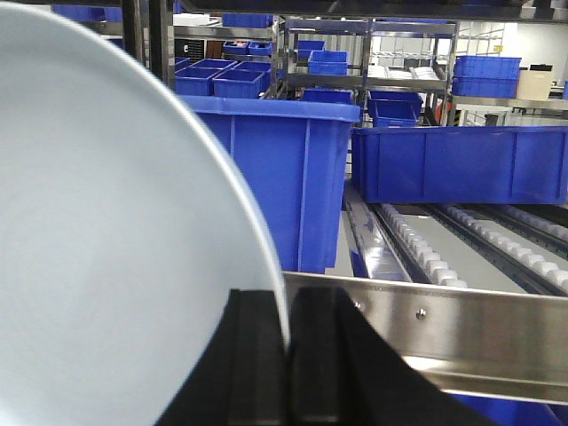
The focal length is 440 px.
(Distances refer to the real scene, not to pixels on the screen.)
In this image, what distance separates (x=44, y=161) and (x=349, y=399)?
0.122 metres

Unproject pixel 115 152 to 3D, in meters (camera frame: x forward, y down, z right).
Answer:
(0.139, -0.014, -0.053)

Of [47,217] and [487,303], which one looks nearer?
[47,217]

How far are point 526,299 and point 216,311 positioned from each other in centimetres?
35.3

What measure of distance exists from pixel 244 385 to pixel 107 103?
0.096 meters

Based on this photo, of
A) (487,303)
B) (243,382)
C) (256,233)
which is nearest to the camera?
(243,382)

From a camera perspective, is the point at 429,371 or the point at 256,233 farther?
the point at 429,371

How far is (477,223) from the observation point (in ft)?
2.548

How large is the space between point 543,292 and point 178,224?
19.26 inches

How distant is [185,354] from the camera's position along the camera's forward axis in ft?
0.456

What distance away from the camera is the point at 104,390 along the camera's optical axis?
149 millimetres

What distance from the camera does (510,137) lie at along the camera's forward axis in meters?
0.936

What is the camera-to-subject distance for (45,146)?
0.144m

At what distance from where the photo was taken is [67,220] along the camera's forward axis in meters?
0.149

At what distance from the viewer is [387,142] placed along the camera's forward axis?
976 mm

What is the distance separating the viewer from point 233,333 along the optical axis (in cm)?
9.1

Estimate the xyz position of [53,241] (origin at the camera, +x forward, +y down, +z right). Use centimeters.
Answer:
(15.1, 1.5, -7.8)
